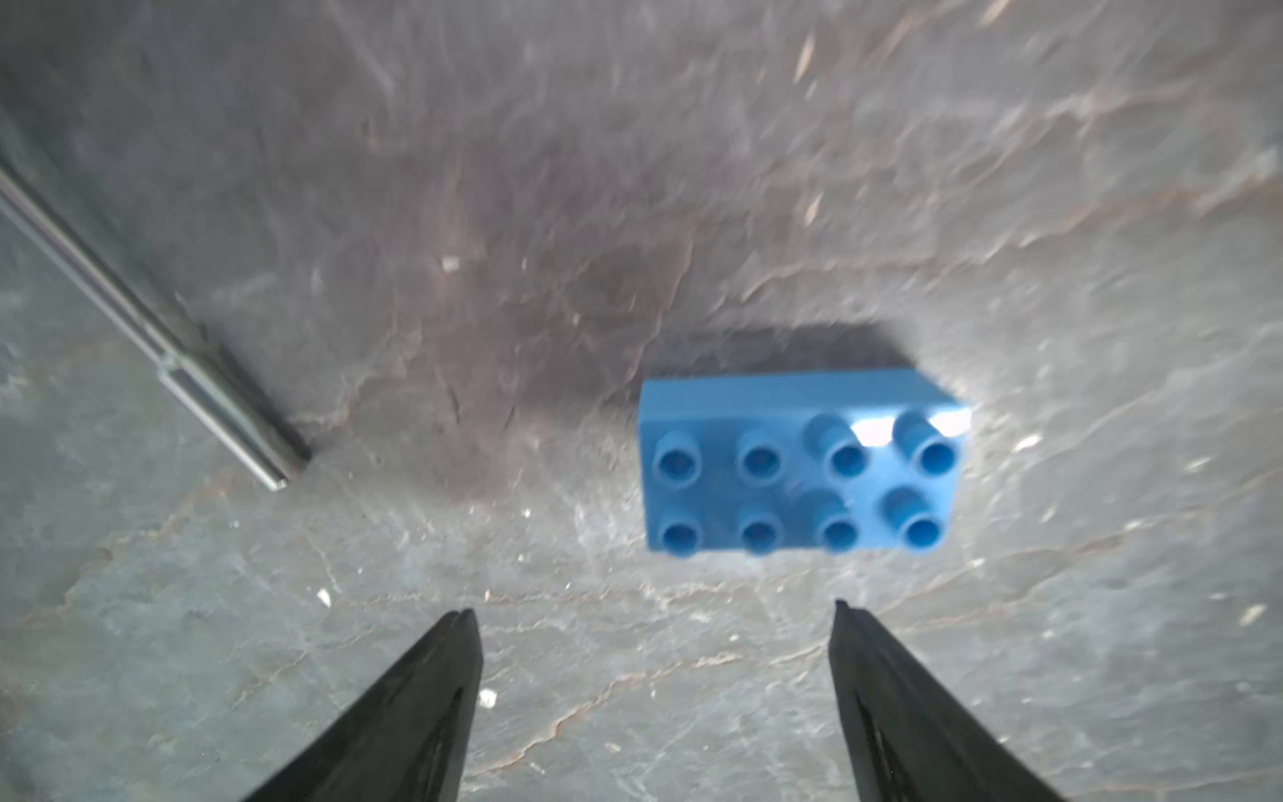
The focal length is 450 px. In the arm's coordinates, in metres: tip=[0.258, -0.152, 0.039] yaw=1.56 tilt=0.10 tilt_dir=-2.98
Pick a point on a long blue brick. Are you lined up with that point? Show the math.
Long blue brick: at (799, 472)
Where the gripper would land: (649, 546)
Offset right in the picture ≈ 0.031 m
Offset up in the picture ≈ 0.034 m
Picture right, in the arm's axes = (cos(yaw), sin(yaw)) = (cos(1.56), sin(1.56)) = (0.011, 1.000)
Picture up, in the arm's axes = (-sin(yaw), cos(yaw)) = (-1.000, 0.011)
Move = offset right × picture right + offset up × picture up = 0.031 × (0.011, 1.000) + 0.034 × (-1.000, 0.011) = (-0.034, 0.031) m
Goal = tip + move = (0.258, -0.152) + (-0.034, 0.031) = (0.224, -0.121) m
Distance to move = √((-0.034)² + 0.031²) = 0.046 m
Lined up (within 0.02 m)? 0.046 ≥ 0.02, so no
